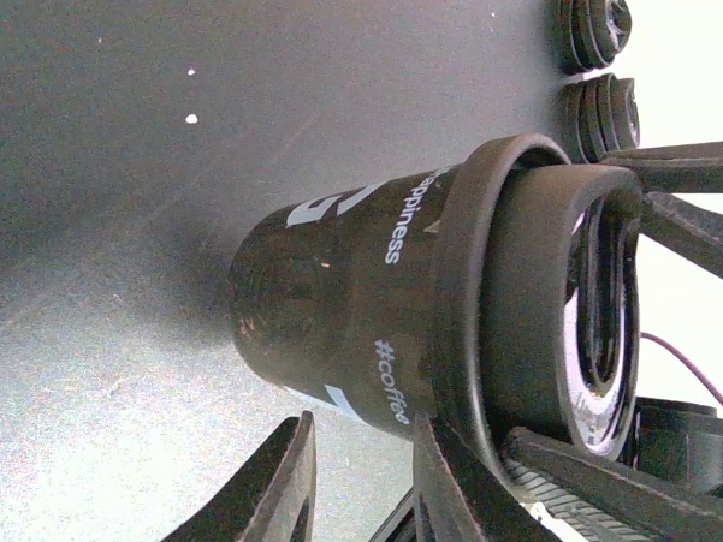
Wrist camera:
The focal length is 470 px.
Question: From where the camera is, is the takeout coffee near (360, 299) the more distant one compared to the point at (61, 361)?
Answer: nope

